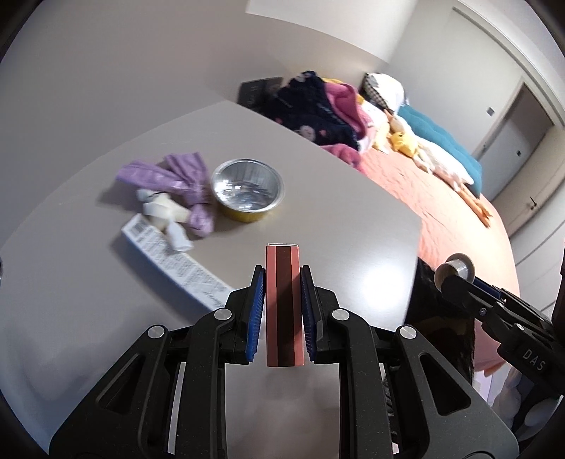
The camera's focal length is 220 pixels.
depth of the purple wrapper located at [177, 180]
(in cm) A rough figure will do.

22cm

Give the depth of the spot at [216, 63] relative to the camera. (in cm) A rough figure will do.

33cm

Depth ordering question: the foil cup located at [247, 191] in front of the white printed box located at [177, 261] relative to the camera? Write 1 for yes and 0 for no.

0

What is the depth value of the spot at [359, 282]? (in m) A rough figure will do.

0.24m

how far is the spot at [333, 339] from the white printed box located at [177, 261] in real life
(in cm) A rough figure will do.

15cm

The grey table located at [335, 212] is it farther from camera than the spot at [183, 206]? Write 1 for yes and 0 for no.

1

